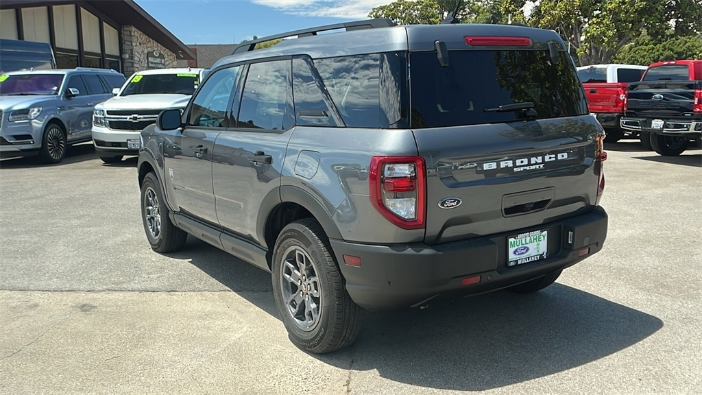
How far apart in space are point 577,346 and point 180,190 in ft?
11.1

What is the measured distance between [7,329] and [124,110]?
27.6 feet

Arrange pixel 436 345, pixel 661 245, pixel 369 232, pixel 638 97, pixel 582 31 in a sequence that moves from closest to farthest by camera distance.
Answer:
pixel 369 232 → pixel 436 345 → pixel 661 245 → pixel 638 97 → pixel 582 31

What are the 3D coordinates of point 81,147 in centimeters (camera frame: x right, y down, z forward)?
(-731, -135, 1658)

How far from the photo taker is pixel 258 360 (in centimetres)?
375

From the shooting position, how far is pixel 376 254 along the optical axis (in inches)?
127

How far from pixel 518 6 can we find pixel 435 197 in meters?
34.2

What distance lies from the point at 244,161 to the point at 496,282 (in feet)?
6.17

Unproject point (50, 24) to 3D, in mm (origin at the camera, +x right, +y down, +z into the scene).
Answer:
(-11232, -6468, 22812)

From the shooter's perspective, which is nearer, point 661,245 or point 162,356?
point 162,356

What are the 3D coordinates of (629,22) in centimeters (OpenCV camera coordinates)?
(1284, -807, 2814)

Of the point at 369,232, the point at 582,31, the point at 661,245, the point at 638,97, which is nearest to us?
the point at 369,232

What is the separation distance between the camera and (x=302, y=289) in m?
3.83

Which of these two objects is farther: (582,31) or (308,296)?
(582,31)

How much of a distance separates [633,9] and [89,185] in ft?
84.1

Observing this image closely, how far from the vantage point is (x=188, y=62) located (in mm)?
42438

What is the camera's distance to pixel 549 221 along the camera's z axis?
3.71 meters

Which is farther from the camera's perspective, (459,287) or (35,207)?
(35,207)

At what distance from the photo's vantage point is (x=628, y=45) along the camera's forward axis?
3550 cm

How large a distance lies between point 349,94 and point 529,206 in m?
1.24

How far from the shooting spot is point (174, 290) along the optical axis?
5.07 meters

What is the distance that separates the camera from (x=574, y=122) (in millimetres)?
3854

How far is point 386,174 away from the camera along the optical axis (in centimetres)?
314
